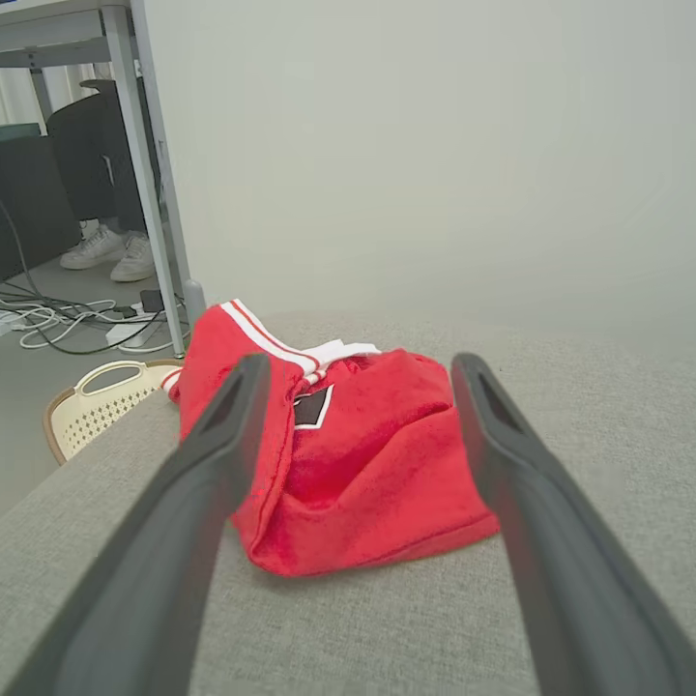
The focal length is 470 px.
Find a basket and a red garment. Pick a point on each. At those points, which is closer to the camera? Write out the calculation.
Basket: pixel (81, 412), depth ≈ 76.7 cm
Red garment: pixel (364, 499), depth ≈ 22.7 cm
Comparison: 22.7 < 76.7
Answer: red garment
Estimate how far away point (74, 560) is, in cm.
24.1
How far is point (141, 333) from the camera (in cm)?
126.2
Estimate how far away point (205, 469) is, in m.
0.07
